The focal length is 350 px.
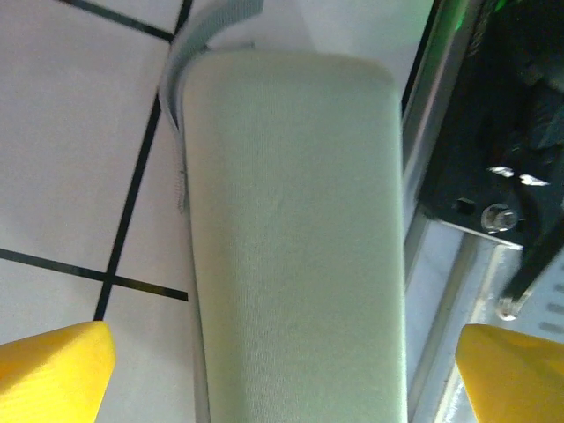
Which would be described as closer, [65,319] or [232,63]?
[232,63]

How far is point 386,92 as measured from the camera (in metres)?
0.11

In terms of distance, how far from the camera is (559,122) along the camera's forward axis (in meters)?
0.15

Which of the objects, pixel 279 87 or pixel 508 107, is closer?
pixel 279 87

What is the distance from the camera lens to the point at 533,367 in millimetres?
68

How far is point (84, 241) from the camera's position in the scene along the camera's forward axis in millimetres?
137

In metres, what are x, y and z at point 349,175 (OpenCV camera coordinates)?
(0.021, -0.012, 0.108)

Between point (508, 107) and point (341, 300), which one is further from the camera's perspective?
point (508, 107)

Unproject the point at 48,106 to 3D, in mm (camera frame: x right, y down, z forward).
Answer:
(-86, -40, 128)

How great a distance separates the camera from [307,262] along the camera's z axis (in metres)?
0.11

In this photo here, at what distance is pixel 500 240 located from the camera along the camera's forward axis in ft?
0.55

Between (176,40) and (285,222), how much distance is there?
0.09 meters

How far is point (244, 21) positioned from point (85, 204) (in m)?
0.10

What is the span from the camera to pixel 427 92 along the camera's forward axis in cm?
15.7

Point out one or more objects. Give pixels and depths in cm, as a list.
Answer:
- mint case [291,220]: 10.5 cm
- metal rail [445,282]: 17.2 cm

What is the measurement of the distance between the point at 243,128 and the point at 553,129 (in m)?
0.14

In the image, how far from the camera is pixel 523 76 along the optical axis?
5.82 inches

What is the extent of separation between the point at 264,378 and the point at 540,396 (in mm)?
71
